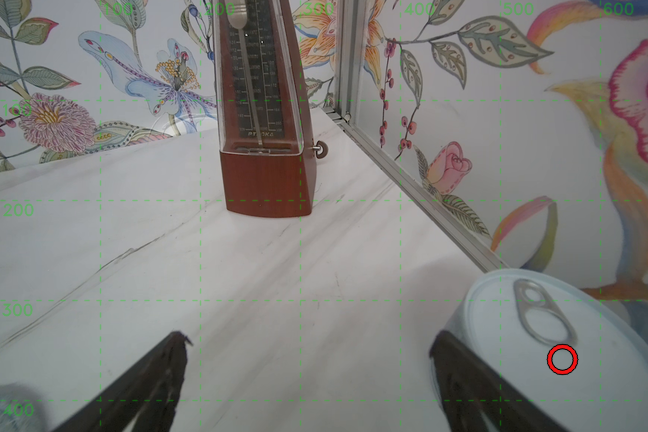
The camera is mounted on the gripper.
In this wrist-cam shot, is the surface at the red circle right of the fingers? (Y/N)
Y
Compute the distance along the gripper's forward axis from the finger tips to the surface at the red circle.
approx. 0.6 cm
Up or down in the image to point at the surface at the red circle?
down
